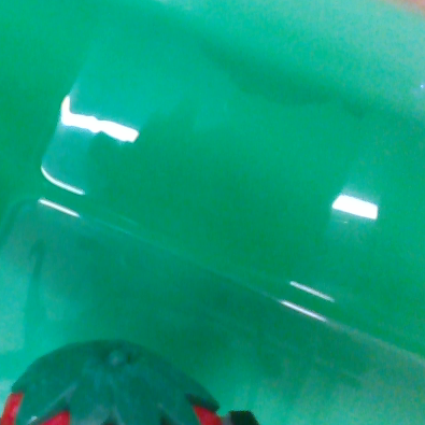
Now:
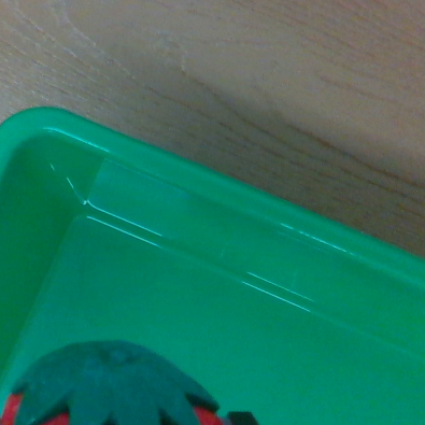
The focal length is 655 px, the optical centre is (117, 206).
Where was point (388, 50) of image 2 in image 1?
out of view
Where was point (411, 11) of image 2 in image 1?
out of view
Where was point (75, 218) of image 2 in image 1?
[12, 202]
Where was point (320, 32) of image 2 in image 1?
out of view
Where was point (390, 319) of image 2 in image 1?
out of view
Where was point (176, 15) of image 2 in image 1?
out of view
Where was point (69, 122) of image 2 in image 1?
out of view
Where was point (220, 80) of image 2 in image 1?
out of view
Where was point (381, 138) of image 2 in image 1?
out of view
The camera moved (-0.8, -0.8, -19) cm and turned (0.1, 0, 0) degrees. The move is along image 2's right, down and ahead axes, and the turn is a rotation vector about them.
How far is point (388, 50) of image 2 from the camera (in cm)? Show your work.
Same point in image 1: out of view, so can't triangulate
Depth ~ 40.1 cm
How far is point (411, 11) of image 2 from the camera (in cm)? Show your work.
Same point in image 1: out of view, so can't triangulate
Depth ~ 40.2 cm
